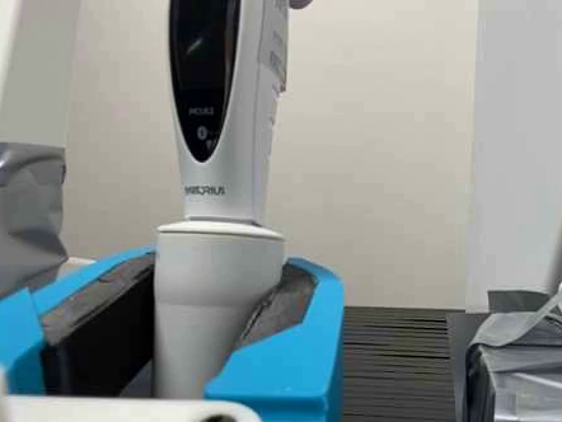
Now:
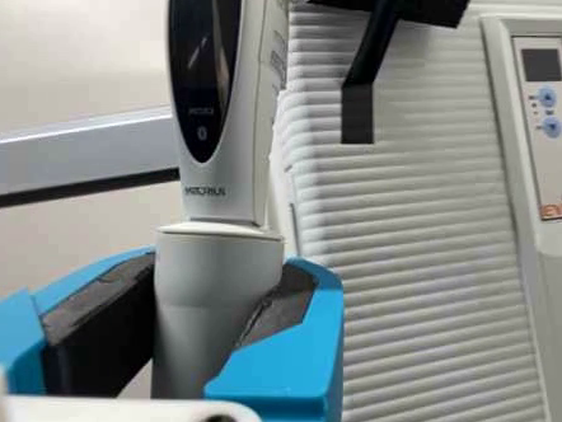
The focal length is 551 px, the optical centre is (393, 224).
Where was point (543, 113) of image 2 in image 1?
out of view
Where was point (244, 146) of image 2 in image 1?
moved
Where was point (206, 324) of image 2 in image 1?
moved
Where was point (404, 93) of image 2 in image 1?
out of view
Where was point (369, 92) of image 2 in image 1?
out of view
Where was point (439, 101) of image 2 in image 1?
out of view
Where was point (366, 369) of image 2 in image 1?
out of view
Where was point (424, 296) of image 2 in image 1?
out of view
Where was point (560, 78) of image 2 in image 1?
out of view
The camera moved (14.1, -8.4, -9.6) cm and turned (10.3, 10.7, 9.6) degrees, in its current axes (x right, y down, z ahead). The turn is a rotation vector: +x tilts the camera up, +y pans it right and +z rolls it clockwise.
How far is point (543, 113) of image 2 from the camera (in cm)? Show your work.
Same point in image 1: out of view, so can't triangulate
Estimated depth ≈ 35.4 cm
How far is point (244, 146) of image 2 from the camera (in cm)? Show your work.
Same point in image 1: it moved, so can't triangulate
Estimated depth ≈ 11.3 cm
